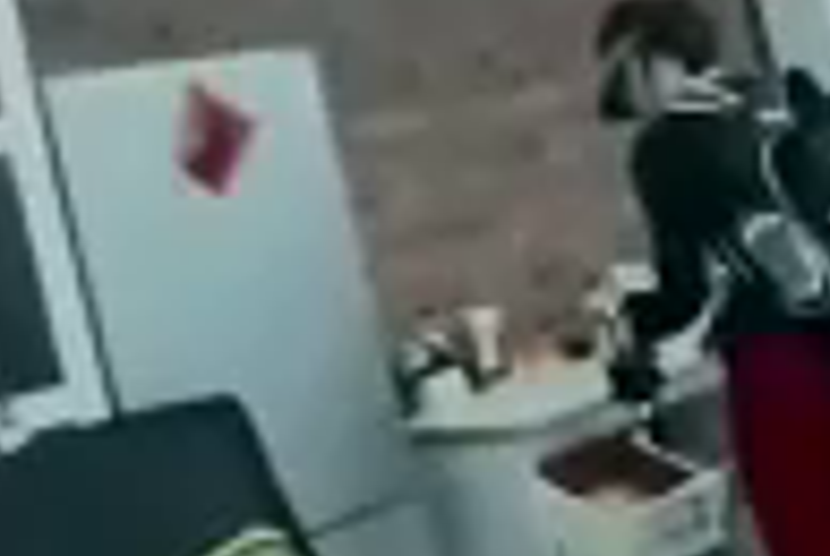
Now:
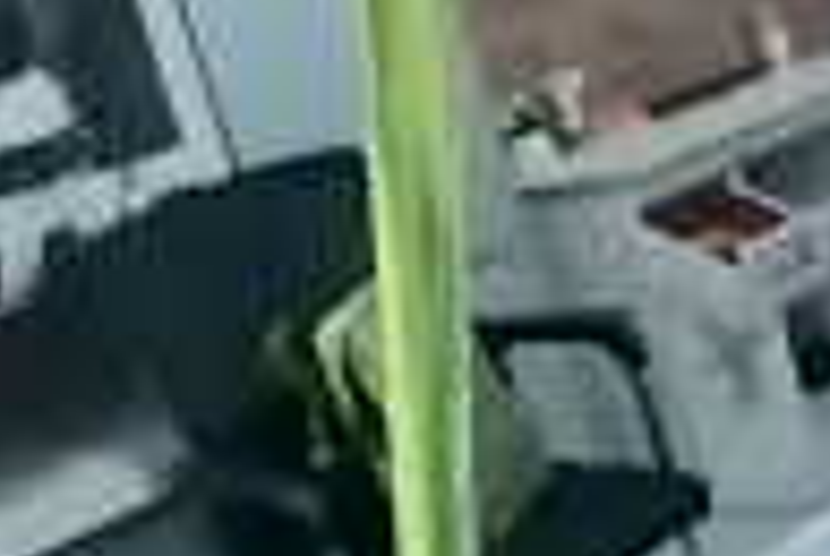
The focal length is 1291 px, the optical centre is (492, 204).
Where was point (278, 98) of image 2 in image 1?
[164, 341]
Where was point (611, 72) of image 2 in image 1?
[530, 312]
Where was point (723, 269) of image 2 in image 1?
[618, 526]
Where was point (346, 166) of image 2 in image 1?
[225, 414]
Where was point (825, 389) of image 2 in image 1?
out of view
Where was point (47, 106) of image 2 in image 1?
out of view
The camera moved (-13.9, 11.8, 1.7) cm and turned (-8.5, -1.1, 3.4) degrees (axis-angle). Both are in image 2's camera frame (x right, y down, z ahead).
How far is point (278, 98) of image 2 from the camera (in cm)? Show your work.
Same point in image 1: (164, 341)
Lens distortion: small
Without the rotation = (164, 341) rotated by (8.5, 1.1, -3.4) degrees = (195, 167)
Shift in x = 195 − 278 = -83 px
Pixels from centre = 195 − 492 = -297 px
Depth = (focal length × move right − pixels from centre × move ahead) ÷ shift = (1291 × (-13.9) − (-297) × 1.7) ÷ (-83) = (-17944.9 − (-504.9)) ÷ (-83) = -17440 ÷ (-83) = 210.1 cm
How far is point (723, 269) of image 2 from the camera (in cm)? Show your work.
Same point in image 1: (618, 526)
Lens distortion: small
Without the rotation = (618, 526) rotated by (8.5, 1.1, -3.4) degrees = (653, 320)
Shift in x = 653 − 723 = -70 px
Pixels from centre = 653 − 492 = 161 px
Depth = (focal length × move right − pixels from centre × move ahead) ÷ shift = (1291 × (-13.9) − 161 × 1.7) ÷ (-70) = (-17944.9 − 273.7) ÷ (-70) = -18218.6 ÷ (-70) = 260.3 cm
